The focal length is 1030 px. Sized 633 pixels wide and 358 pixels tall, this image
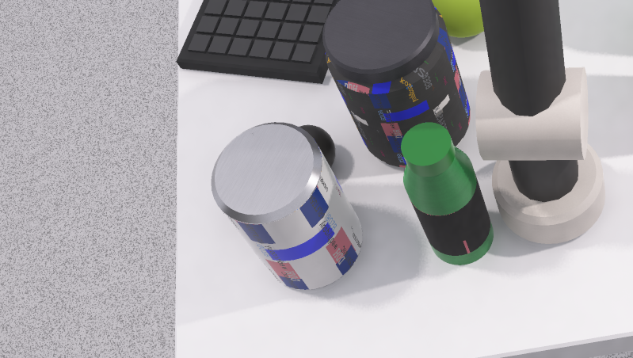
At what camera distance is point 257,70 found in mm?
817

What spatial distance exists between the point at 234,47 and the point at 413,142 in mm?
268

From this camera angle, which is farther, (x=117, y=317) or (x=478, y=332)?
(x=117, y=317)

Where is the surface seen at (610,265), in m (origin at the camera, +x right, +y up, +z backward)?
(0.190, -0.056, -0.663)

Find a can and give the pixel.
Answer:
(287, 205)

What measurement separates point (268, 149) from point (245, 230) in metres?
0.05

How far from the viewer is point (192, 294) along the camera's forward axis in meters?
0.74

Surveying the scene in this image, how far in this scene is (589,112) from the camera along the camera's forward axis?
2.375 ft

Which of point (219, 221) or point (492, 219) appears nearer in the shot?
point (492, 219)

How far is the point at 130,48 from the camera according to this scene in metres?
2.18

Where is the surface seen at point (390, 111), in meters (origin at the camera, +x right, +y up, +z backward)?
(0.049, 0.045, -0.675)

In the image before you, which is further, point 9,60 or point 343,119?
point 9,60

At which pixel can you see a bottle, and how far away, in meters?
(445, 195), 0.618 meters

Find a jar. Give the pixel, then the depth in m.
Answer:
[394,67], 0.643 m

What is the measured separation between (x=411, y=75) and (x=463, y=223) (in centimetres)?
10.0

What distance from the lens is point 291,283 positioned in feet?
2.33

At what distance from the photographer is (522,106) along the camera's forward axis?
0.58m

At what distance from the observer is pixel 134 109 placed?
6.871ft

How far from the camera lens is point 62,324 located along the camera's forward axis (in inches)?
74.16

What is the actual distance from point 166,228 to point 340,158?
3.936 ft
